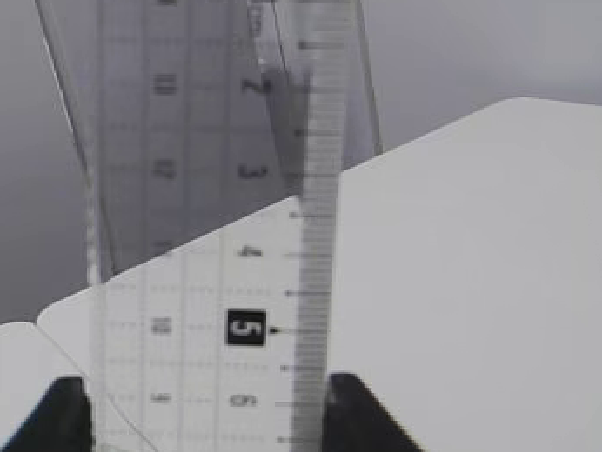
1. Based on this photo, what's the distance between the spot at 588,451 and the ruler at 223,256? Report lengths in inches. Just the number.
16.2
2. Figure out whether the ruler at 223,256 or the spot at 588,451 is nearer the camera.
ruler at 223,256
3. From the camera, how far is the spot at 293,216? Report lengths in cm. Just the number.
10.5
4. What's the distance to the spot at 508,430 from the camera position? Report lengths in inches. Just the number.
19.4
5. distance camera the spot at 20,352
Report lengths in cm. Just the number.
67.2
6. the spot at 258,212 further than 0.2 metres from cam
No
